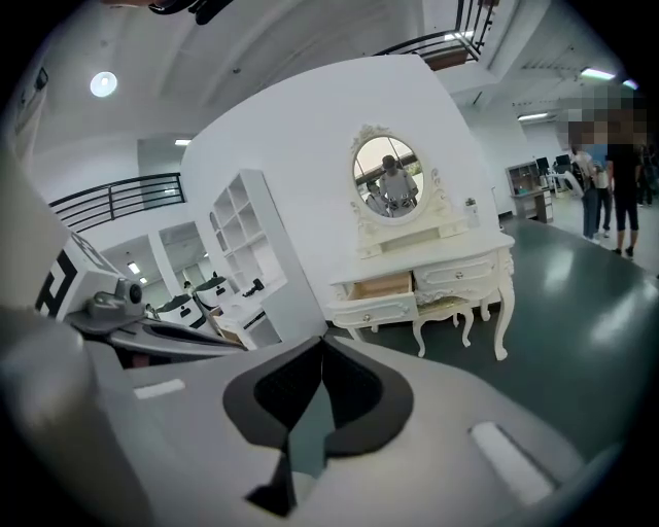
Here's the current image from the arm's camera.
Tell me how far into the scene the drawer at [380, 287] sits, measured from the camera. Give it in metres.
Roughly 0.859 metres.
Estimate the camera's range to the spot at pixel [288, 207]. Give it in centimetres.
Roughly 139.3 centimetres.
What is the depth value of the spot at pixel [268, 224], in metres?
Roughly 1.345 metres.
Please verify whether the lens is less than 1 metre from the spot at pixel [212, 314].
No.
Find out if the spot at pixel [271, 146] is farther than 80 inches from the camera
No.
